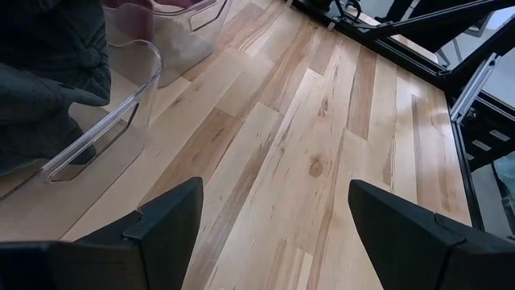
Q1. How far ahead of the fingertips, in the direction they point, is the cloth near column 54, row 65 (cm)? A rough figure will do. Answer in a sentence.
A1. In the pointing direction, the distance still to close between the jaws and the cloth near column 54, row 65 is 12cm.

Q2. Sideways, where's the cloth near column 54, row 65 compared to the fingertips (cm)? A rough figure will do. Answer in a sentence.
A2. The lateral offset of the cloth near column 54, row 65 from the gripper fingertips is 17cm left.

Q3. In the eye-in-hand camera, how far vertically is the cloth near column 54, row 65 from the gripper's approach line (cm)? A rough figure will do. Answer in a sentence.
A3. Seen from the wrist camera, the cloth near column 54, row 65 sits off the gripper axis vertically, at 5cm up.

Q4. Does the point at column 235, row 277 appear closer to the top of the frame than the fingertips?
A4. No.

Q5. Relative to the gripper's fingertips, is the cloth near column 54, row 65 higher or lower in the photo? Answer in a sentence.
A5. The cloth near column 54, row 65 is higher in the photo.

